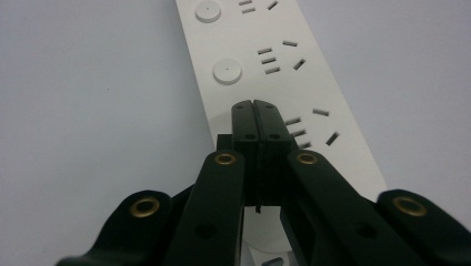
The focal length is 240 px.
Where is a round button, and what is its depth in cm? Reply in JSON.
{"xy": [204, 13], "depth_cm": 14.1}
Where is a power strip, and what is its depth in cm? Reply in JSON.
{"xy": [259, 60], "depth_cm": 13.0}
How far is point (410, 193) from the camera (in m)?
0.064
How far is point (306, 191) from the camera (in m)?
0.064
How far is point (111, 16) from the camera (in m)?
0.188
